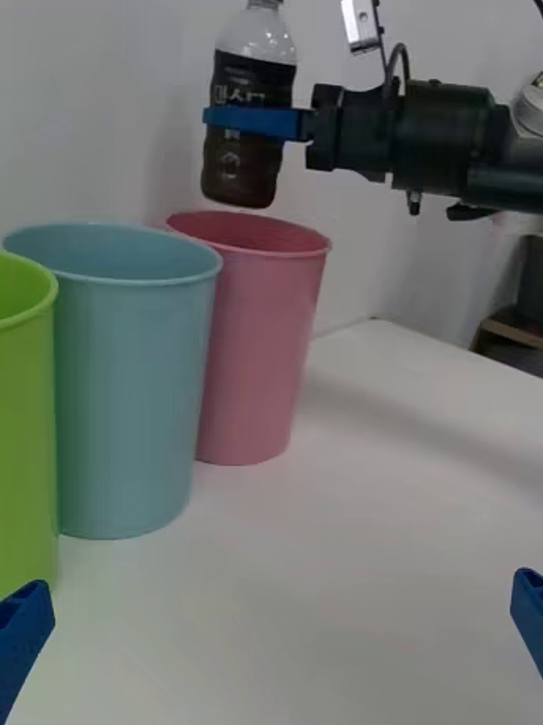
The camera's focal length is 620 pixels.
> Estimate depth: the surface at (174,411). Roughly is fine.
44 centimetres
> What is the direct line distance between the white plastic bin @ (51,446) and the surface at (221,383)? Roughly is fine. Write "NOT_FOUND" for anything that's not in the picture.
NOT_FOUND
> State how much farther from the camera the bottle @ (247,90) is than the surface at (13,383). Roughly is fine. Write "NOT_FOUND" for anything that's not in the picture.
17 centimetres
